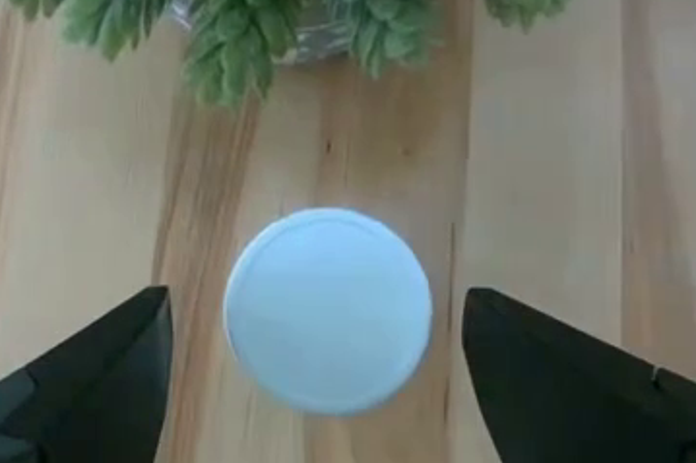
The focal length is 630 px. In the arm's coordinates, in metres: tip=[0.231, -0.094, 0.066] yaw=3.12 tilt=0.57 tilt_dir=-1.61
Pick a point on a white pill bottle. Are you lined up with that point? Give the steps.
White pill bottle: pixel (330, 310)
Where the gripper would land: (321, 315)
Gap right in the image ≈ 0.001 m
Gap up in the image ≈ 0.001 m
Image right, in the arm's axes = (cos(yaw), sin(yaw)) = (cos(3.12), sin(3.12)) = (-1.000, 0.022)
Image up, in the arm's axes = (-sin(yaw), cos(yaw)) = (-0.022, -1.000)
Move = gap right × image right + gap up × image up = 0.001 × (-1.000, 0.022) + 0.001 × (-0.022, -1.000) = (-0.001, -0.001) m
New position = tip + move = (0.231, -0.094) + (-0.001, -0.001) = (0.230, -0.095) m
Distance to move = √((-0.001)² + (-0.001)²) = 0.001 m
Lined up (within 0.02 m)? 0.001 < 0.02, so yes
